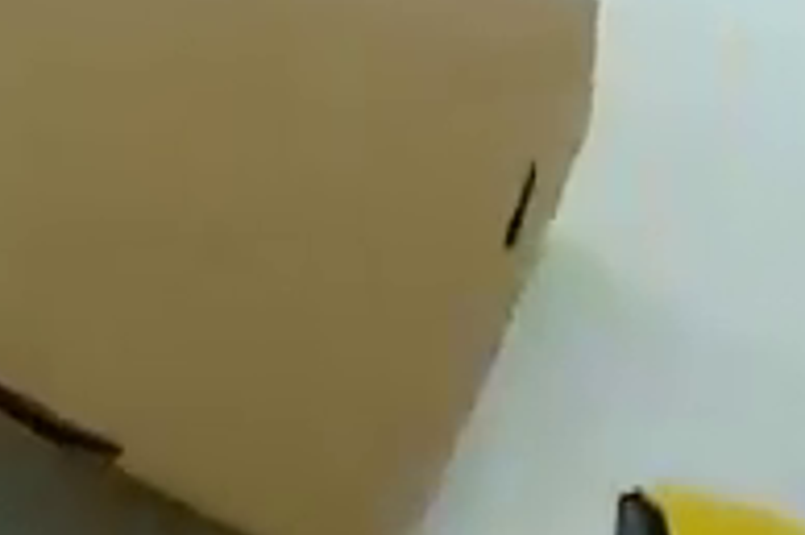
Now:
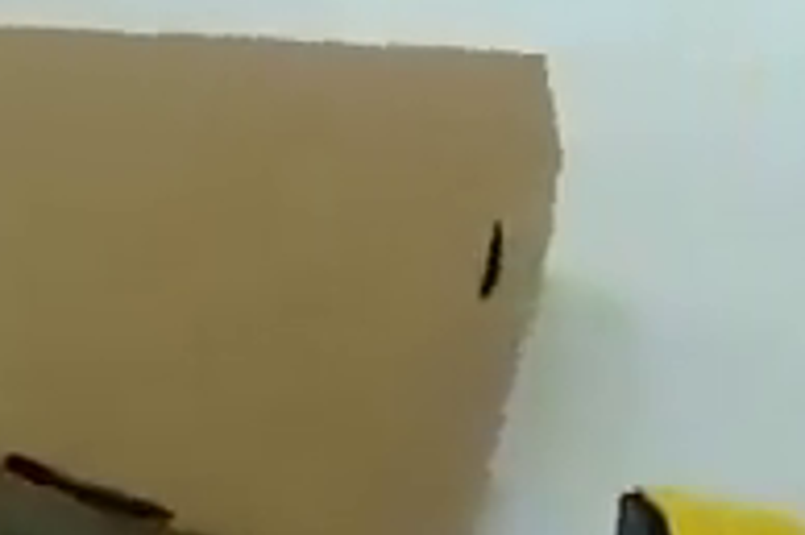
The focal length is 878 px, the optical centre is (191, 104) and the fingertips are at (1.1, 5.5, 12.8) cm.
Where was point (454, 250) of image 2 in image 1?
[480, 188]
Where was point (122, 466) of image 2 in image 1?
[68, 386]
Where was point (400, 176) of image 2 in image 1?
[430, 96]
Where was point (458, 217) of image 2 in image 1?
[489, 152]
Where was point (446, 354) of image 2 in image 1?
[443, 306]
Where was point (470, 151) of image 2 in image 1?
[509, 81]
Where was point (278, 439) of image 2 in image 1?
[263, 382]
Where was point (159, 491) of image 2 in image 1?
[108, 422]
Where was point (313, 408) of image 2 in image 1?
[305, 350]
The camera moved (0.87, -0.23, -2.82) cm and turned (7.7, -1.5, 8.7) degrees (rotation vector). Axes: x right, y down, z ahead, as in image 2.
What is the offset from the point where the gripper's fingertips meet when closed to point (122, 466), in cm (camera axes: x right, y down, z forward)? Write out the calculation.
Same point in image 1: (68, 386)
Lens distortion: too large to triangulate
Depth ≈ 16.3 cm
Right of the camera ≈ -1.4 cm
Down from the camera ≈ 7.2 cm
Offset = (right, down, depth) - fingertips = (-1.4, 7.2, 16.3) - (1.1, 5.5, 12.8) = (-2.5, 1.7, 3.5) cm
If I closed now, would that point be between the fingertips? no
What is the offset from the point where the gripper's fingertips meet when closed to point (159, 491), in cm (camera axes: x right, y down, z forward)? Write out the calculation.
Same point in image 1: (108, 422)
Lens distortion: too large to triangulate
Depth ≈ 15.7 cm
Right of the camera ≈ -0.6 cm
Down from the camera ≈ 7.4 cm
Offset = (right, down, depth) - fingertips = (-0.6, 7.4, 15.7) - (1.1, 5.5, 12.8) = (-1.7, 1.9, 2.9) cm
If I closed now, would that point be between the fingertips? no
